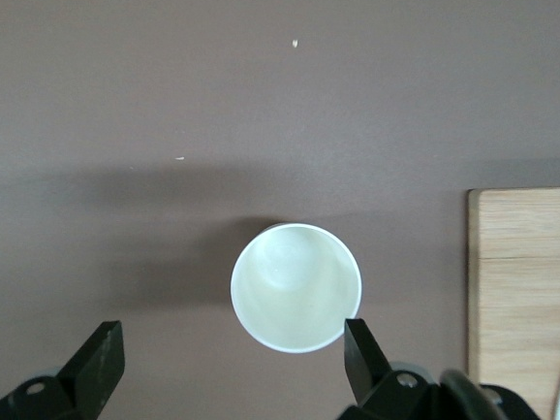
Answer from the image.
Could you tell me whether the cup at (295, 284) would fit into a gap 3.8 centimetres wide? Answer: No.
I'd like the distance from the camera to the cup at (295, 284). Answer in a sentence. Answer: The estimated depth of the cup at (295, 284) from the camera is 28.7 centimetres.
